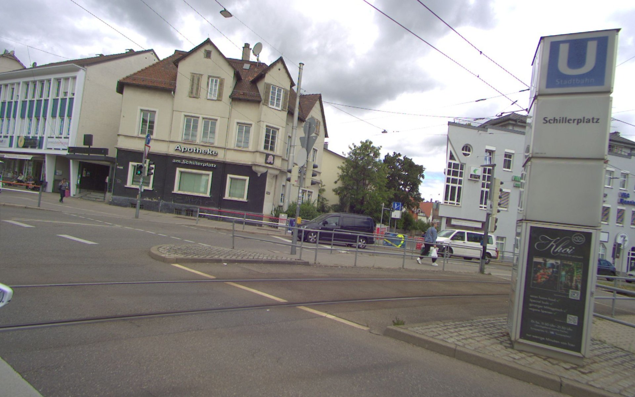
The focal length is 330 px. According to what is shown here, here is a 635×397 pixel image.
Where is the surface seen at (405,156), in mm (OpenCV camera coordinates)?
(14649, -8241, 54918)

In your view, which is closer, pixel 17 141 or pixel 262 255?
pixel 262 255

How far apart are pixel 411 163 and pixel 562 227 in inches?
1930

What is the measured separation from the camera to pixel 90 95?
1062 inches

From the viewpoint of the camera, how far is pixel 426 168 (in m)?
51.4

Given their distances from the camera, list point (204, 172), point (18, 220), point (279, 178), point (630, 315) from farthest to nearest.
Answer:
point (279, 178)
point (204, 172)
point (18, 220)
point (630, 315)

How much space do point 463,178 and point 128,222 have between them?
24.3 m

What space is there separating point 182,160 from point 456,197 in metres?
21.8

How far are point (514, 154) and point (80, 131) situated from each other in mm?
36275

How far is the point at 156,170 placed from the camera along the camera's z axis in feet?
79.2

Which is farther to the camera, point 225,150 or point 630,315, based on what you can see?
point 225,150

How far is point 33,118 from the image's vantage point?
28715 millimetres

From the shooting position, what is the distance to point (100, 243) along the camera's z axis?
25.6 ft

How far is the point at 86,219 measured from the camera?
43.5 feet

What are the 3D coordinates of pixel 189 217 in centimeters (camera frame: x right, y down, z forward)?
(-917, 71, 2316)

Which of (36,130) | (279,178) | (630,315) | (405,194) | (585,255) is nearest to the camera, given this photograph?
(585,255)

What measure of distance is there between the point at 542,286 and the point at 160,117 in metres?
25.9

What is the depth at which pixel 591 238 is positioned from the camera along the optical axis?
371 centimetres

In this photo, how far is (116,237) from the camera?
917cm

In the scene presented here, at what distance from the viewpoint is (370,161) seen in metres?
36.1

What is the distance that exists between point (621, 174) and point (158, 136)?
4072 cm

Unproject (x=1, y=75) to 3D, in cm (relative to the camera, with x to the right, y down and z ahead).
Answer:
(-3001, -1194, 3084)

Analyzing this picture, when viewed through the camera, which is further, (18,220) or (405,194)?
(405,194)
